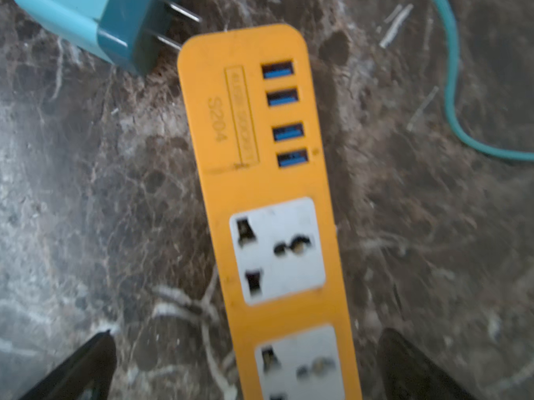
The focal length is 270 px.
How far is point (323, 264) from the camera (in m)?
0.106
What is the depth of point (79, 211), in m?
0.120
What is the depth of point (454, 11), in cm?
14.0
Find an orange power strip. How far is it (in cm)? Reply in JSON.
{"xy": [245, 69], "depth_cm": 9.7}
